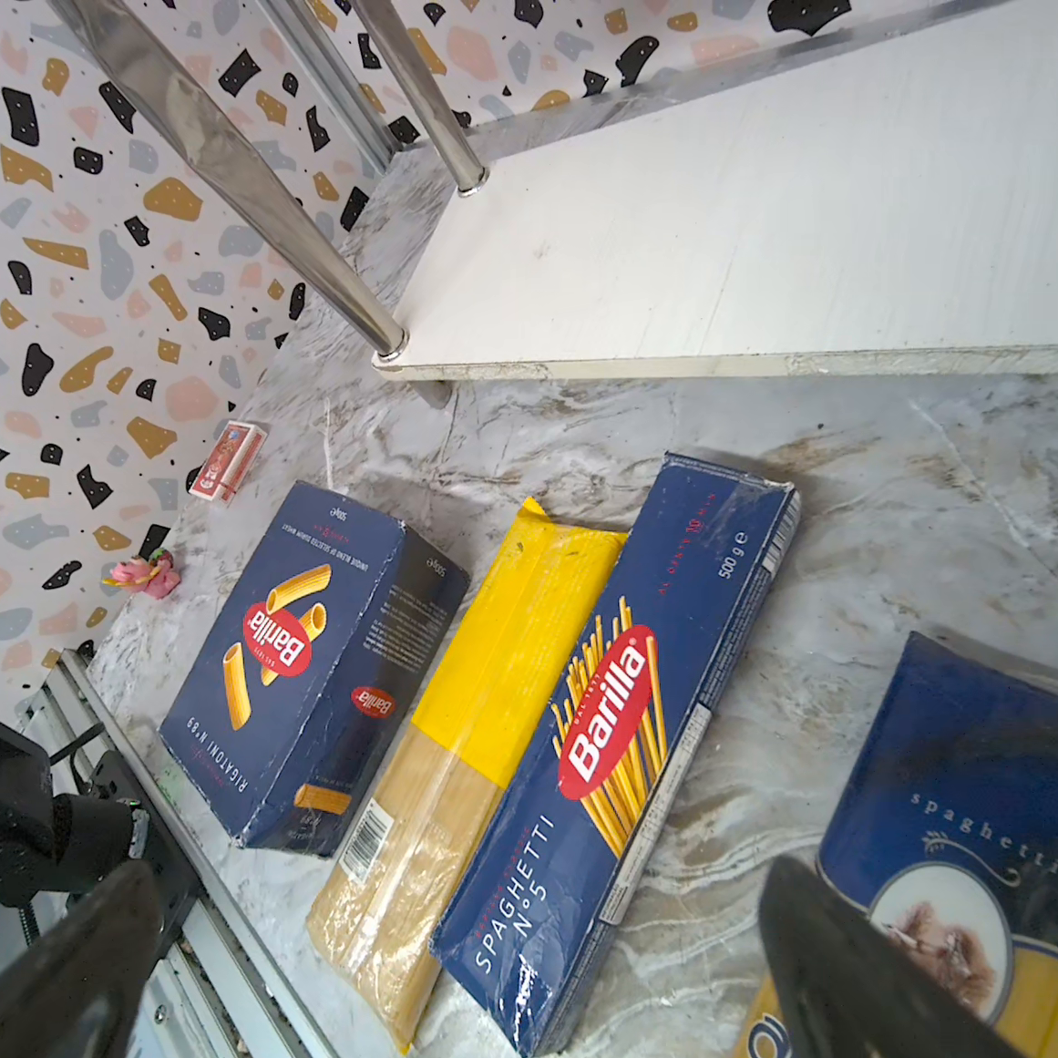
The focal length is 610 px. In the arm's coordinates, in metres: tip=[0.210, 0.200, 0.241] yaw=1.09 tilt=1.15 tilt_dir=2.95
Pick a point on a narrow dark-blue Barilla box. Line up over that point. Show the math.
Narrow dark-blue Barilla box: at (542, 898)
Where the gripper would land: (759, 961)
Error right in the image ≈ -0.077 m
Error up in the image ≈ 0.022 m
Image right, in the arm's axes = (cos(yaw), sin(yaw)) = (cos(1.09), sin(1.09)) = (0.462, 0.887)
Image up, in the arm's axes = (-sin(yaw), cos(yaw)) = (-0.887, 0.462)
Move = error right · image right + error up · image up = -0.077 · (0.462, 0.887) + 0.022 · (-0.887, 0.462) = (-0.055, -0.058) m
Target = tip + move = (0.210, 0.200) + (-0.055, -0.058) = (0.155, 0.142) m
Distance to move = √((-0.055)² + (-0.058)²) = 0.080 m
Lined up before the move (within 0.02 m)? 0.080 ≥ 0.02, so no
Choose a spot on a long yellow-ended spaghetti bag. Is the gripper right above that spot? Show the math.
Long yellow-ended spaghetti bag: at (409, 848)
Where the gripper would land: (759, 961)
Error right in the image ≈ -0.161 m
Error up in the image ≈ 0.049 m
Image right, in the arm's axes = (cos(yaw), sin(yaw)) = (cos(1.09), sin(1.09)) = (0.462, 0.887)
Image up, in the arm's axes = (-sin(yaw), cos(yaw)) = (-0.887, 0.462)
Move = error right · image right + error up · image up = -0.161 · (0.462, 0.887) + 0.049 · (-0.887, 0.462) = (-0.118, -0.120) m
Target = tip + move = (0.210, 0.200) + (-0.118, -0.120) = (0.092, 0.080) m
Distance to move = √((-0.118)² + (-0.120)²) = 0.168 m
Lined up (within 0.02 m)? 0.168 ≥ 0.02, so no
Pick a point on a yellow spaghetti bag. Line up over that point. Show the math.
Yellow spaghetti bag: at (1011, 806)
Where the gripper would land: (759, 961)
Error right in the image ≈ 0.097 m
Error up in the image ≈ 0.039 m
Image right, in the arm's axes = (cos(yaw), sin(yaw)) = (cos(1.09), sin(1.09)) = (0.462, 0.887)
Image up, in the arm's axes = (-sin(yaw), cos(yaw)) = (-0.887, 0.462)
Move = error right · image right + error up · image up = 0.097 · (0.462, 0.887) + 0.039 · (-0.887, 0.462) = (0.010, 0.104) m
Target = tip + move = (0.210, 0.200) + (0.010, 0.104) = (0.220, 0.304) m
Distance to move = √(0.010² + 0.104²) = 0.104 m
Lined up before the move (within 0.02 m)? 0.104 ≥ 0.02, so no
